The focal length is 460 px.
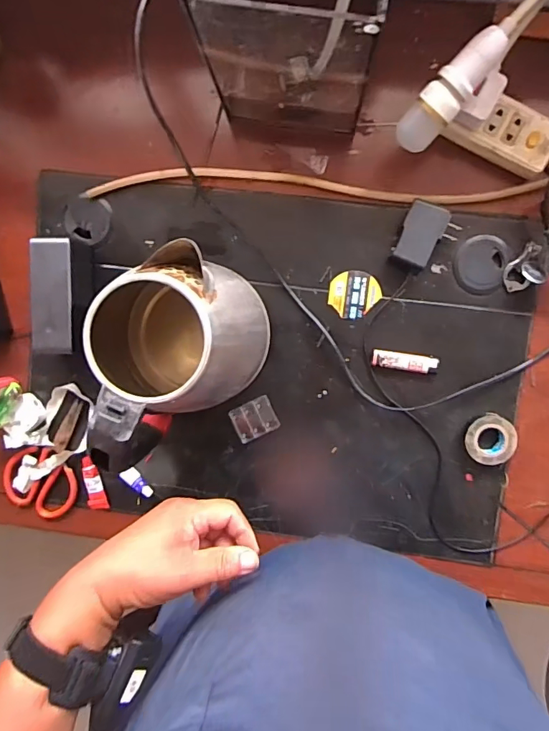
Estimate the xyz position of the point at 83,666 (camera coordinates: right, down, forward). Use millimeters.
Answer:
(-136, 216, 327)

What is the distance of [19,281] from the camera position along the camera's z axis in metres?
0.560

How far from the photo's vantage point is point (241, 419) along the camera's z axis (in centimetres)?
55.3

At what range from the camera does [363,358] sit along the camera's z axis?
53.8cm

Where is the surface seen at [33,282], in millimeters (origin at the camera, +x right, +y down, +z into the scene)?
(-265, -92, 505)

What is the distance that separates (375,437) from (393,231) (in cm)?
24.2

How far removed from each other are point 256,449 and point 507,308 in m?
0.335

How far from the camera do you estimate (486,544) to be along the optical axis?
1.785 ft

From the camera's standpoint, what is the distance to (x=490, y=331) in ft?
1.706

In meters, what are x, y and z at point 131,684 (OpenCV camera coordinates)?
(-0.114, 0.254, 0.364)

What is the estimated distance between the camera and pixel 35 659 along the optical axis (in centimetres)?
31.9

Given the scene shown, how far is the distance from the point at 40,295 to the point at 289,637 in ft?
1.403

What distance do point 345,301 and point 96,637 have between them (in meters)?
0.401

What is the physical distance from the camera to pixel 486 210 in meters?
0.505

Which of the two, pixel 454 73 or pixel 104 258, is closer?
pixel 454 73

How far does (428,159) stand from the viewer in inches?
20.98

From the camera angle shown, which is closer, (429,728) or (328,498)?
(429,728)

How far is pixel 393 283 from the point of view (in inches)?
20.85

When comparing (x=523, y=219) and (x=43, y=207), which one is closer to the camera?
(x=523, y=219)

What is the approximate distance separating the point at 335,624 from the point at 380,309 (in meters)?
0.336

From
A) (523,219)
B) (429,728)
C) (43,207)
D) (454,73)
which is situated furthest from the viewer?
(43,207)

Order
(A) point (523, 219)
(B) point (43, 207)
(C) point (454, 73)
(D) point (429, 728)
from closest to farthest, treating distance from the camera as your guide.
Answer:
(D) point (429, 728), (C) point (454, 73), (A) point (523, 219), (B) point (43, 207)

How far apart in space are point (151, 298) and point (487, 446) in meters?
0.420
